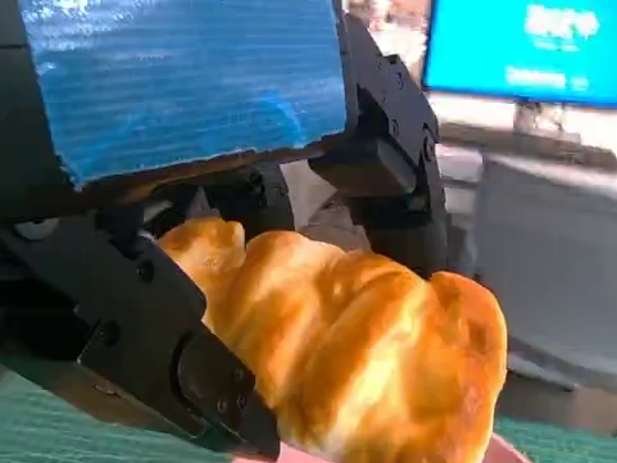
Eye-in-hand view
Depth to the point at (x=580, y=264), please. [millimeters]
914 millimeters

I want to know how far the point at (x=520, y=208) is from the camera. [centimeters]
93.8 centimeters

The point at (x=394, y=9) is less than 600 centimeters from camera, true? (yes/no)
yes

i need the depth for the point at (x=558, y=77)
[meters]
1.095 meters

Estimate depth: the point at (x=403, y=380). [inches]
4.2 inches

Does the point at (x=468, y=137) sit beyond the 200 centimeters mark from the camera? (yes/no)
no

